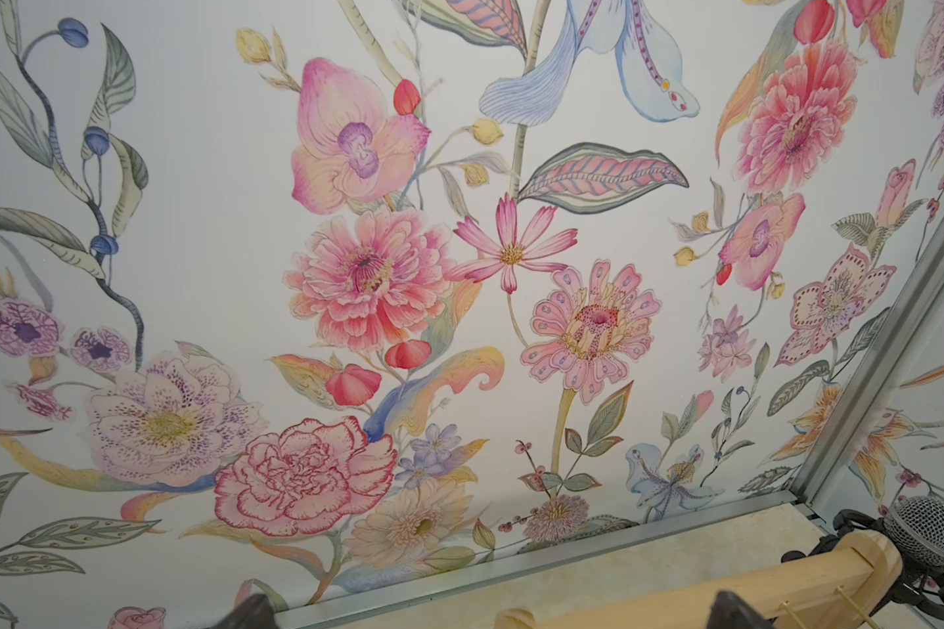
How far in the gripper's pointing direction does the black microphone at column 924, row 530 lie beyond the fingertips, in inches? Round it.
8 inches
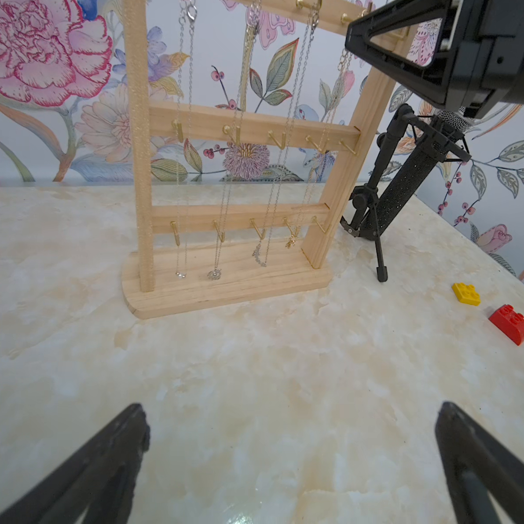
How far in the gripper's pointing direction does the yellow brick at column 466, row 293 lie beyond the fingertips, in inches? Round it.
12 inches
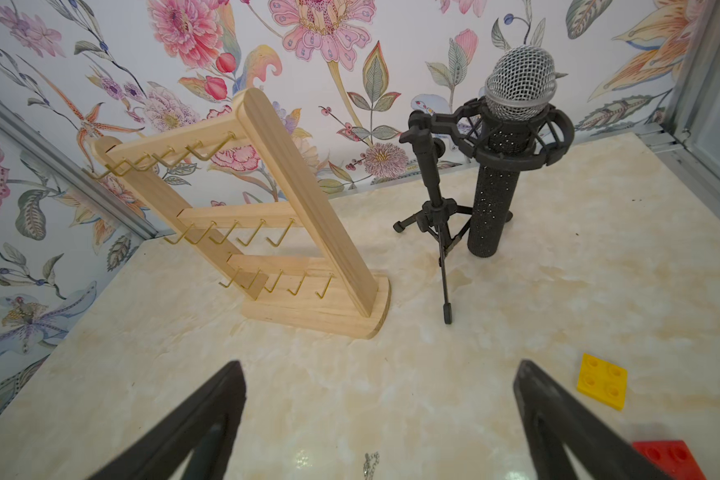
How far in the gripper's pointing direction does the red brick at column 669, row 457 lie beyond the fingertips, in inches? Round it.
2 inches
